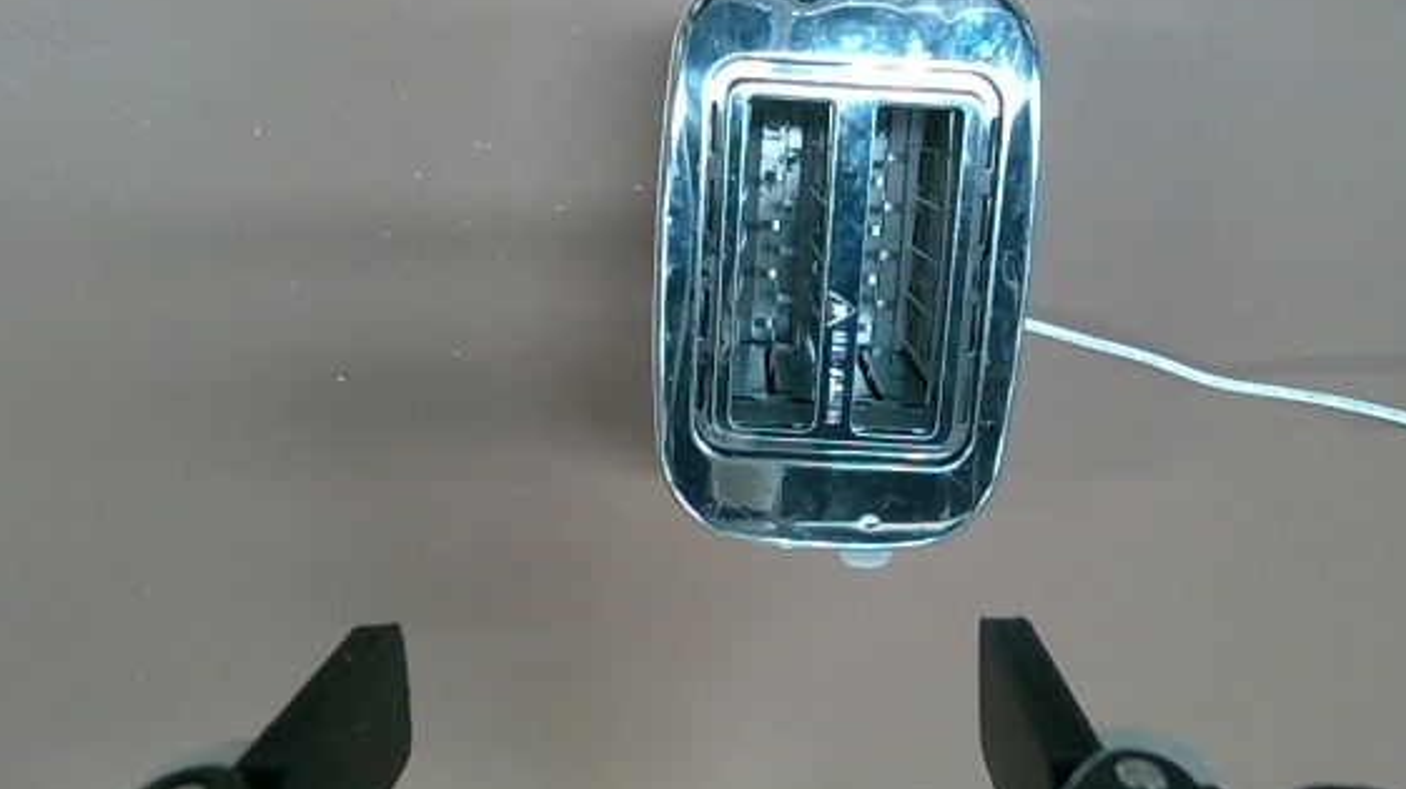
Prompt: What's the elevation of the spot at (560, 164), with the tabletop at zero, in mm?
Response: 0 mm

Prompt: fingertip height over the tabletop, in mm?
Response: 424 mm

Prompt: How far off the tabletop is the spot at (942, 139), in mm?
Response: 167 mm

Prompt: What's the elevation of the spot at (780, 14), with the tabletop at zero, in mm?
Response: 181 mm

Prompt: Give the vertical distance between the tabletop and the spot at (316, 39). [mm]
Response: 0 mm

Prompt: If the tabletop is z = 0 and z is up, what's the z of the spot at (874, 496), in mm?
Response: 177 mm

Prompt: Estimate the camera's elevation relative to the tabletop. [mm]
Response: 575 mm

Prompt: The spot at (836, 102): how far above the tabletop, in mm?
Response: 181 mm

